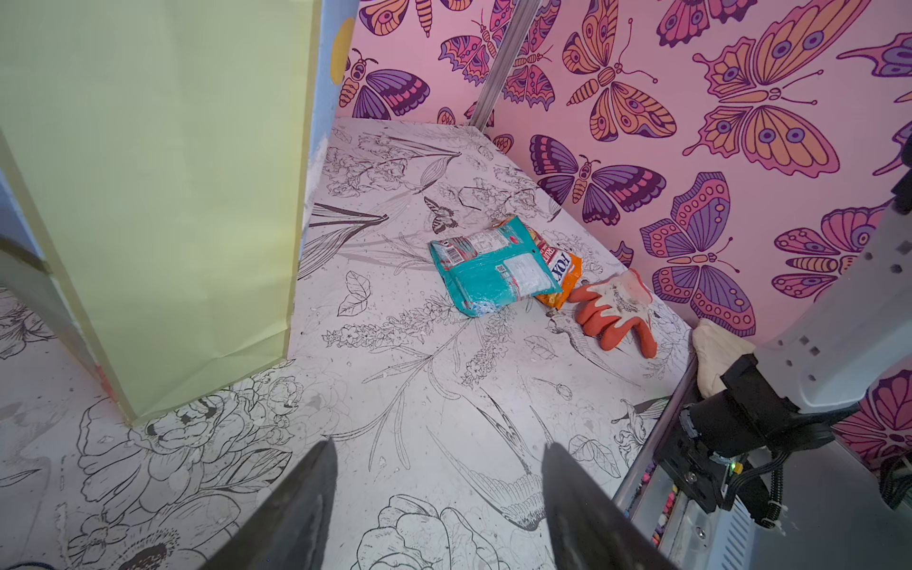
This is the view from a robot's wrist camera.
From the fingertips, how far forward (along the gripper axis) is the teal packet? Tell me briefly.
Close to 13.7 inches.
